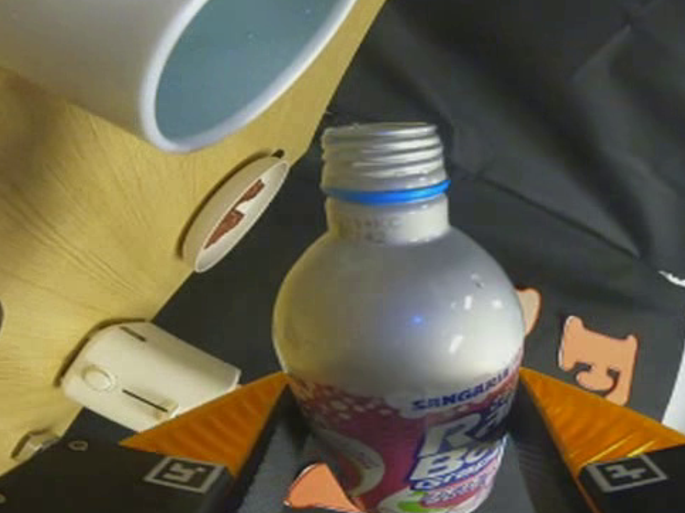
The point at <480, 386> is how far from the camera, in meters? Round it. roughly 0.10 m
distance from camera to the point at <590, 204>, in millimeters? roughly 948 mm
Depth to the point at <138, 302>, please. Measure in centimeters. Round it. roughly 54 cm
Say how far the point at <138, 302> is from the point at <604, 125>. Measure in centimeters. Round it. roughly 84 cm
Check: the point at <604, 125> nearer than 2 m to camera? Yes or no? yes
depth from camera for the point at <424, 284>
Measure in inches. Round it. roughly 4 in
